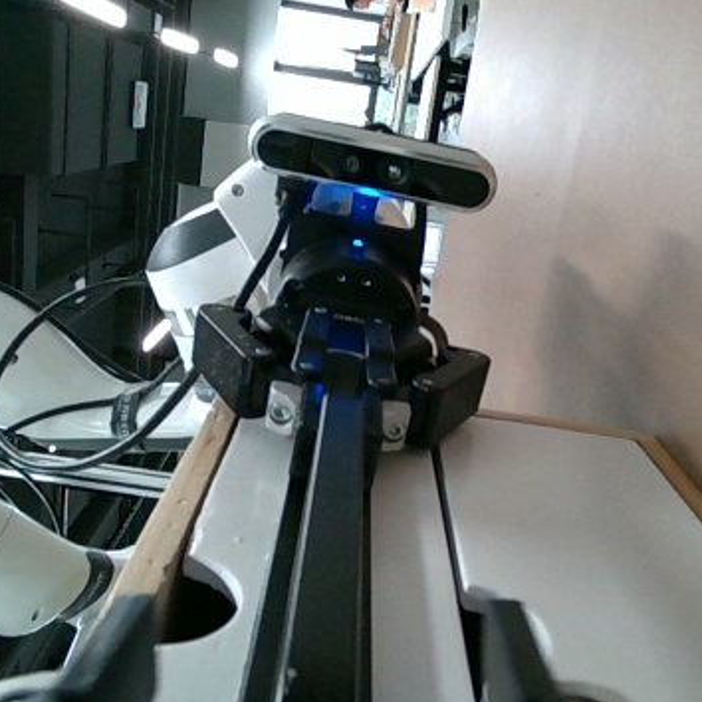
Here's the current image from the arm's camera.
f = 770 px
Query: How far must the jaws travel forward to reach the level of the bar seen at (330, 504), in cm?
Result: roughly 2.8cm
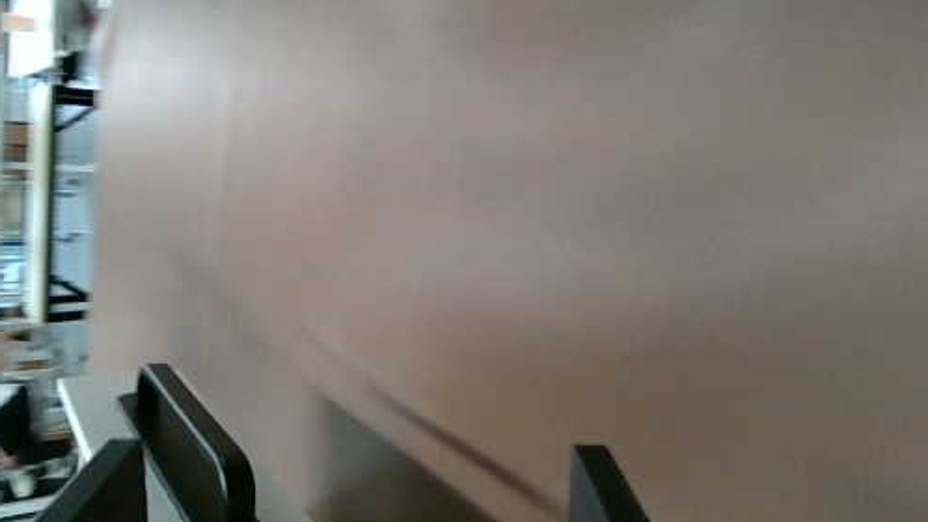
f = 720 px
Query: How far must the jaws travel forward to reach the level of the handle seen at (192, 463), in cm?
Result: roughly 17.8cm
